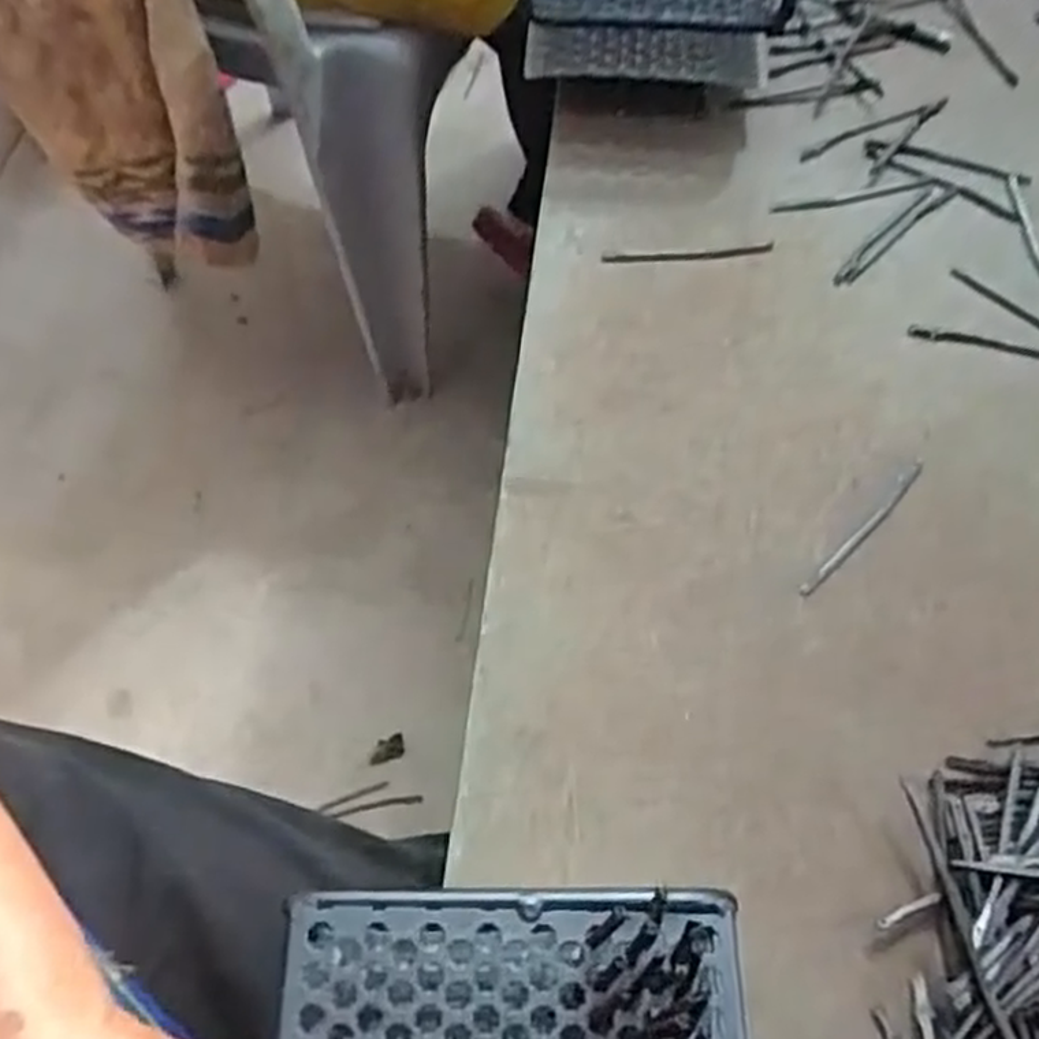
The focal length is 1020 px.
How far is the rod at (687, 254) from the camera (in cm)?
58.3
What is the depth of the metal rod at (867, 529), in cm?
49.3
